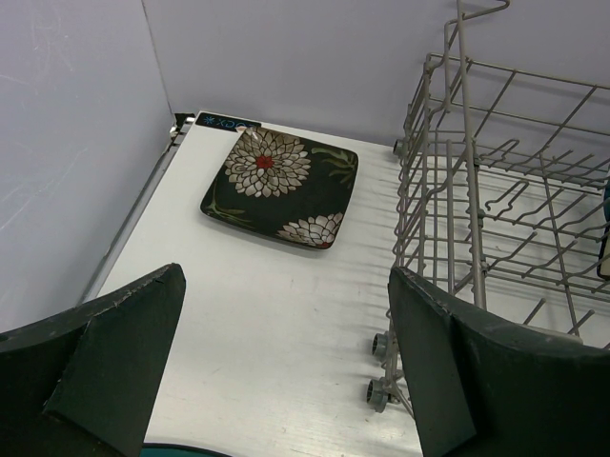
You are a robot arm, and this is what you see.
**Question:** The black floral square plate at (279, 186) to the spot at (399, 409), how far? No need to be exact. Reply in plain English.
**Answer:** My estimate is 13in.

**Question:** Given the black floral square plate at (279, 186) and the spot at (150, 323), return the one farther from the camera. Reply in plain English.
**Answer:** The black floral square plate at (279, 186) is farther.

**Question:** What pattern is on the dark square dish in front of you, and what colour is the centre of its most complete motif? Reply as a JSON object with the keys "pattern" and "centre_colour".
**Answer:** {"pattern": "floral", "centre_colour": "red"}

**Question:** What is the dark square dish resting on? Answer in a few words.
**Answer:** A white flat surface

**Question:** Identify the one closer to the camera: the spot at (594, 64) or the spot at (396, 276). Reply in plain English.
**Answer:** The spot at (396, 276) is closer to the camera.

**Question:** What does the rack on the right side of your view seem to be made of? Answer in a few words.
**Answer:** Coated metal wire

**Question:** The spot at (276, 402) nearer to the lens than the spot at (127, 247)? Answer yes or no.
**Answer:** yes

